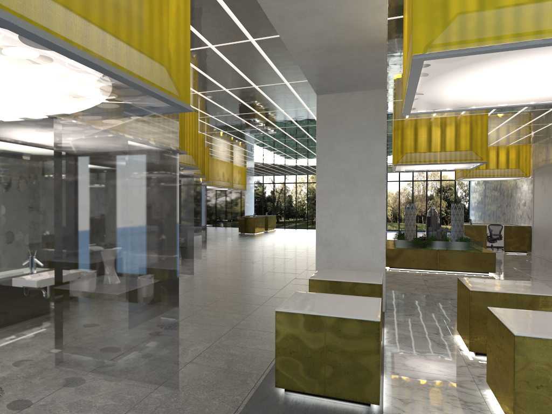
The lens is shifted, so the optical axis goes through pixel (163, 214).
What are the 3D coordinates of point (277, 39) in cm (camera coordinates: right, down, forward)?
(230, -351, 926)

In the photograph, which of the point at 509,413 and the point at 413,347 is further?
the point at 413,347

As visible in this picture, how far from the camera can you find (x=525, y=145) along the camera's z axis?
24920 mm

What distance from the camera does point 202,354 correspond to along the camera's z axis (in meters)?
7.90

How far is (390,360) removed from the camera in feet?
24.9

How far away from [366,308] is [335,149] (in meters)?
6.17

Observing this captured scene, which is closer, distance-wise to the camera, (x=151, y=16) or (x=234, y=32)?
(x=151, y=16)

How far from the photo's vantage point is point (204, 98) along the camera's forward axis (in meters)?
14.4

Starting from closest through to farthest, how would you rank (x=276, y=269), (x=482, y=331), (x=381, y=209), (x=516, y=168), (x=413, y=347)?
(x=482, y=331) → (x=413, y=347) → (x=381, y=209) → (x=276, y=269) → (x=516, y=168)

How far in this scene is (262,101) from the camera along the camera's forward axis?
14.8 metres

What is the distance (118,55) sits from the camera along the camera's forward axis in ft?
15.3

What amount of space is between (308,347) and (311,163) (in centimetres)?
3215

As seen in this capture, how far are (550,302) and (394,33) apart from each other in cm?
542

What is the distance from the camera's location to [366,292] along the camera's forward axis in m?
8.45

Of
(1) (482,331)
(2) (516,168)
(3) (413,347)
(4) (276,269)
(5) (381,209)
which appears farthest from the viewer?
(2) (516,168)

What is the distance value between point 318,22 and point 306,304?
4.26 m

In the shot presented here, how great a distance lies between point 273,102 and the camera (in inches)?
595

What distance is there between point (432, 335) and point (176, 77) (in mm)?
7332

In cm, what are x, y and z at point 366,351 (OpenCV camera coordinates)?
(251, 170, 572)

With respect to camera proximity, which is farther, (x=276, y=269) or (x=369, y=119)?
(x=276, y=269)

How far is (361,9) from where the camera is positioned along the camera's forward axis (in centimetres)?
657

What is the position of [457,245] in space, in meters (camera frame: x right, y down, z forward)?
(11.30, 1.21, 17.71)

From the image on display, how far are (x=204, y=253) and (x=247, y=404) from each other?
18.4m
